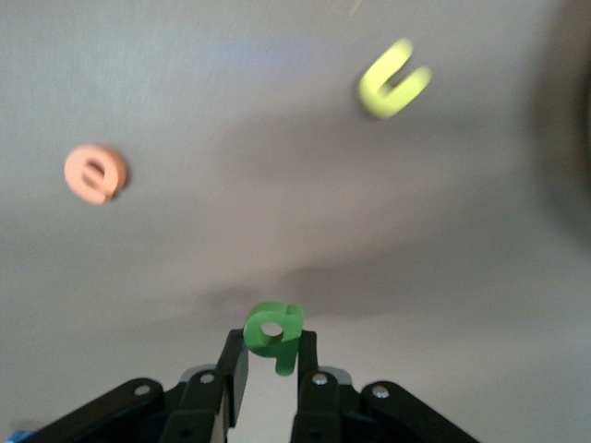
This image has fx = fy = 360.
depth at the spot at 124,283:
197 millimetres
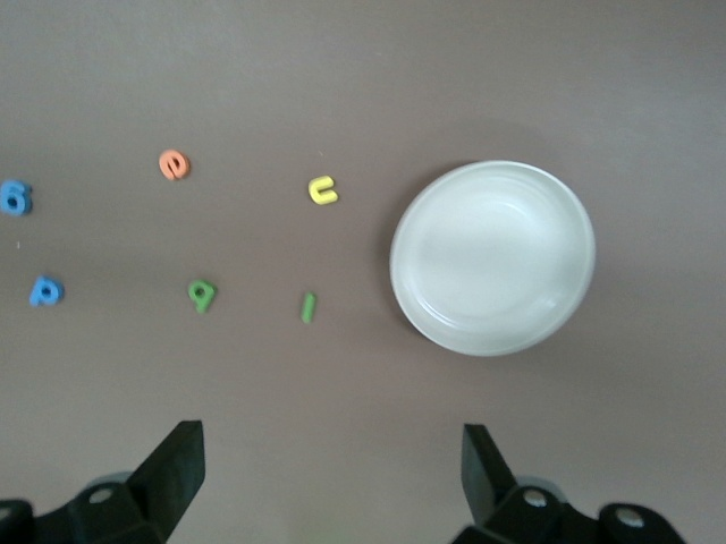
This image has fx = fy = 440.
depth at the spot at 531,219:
436 millimetres
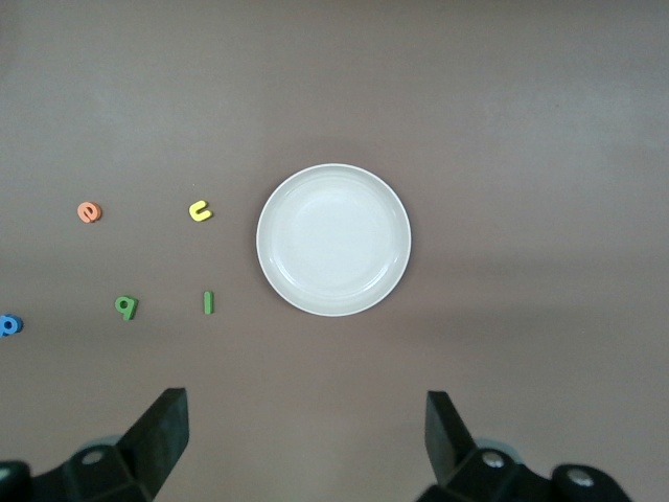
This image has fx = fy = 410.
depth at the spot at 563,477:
96 millimetres
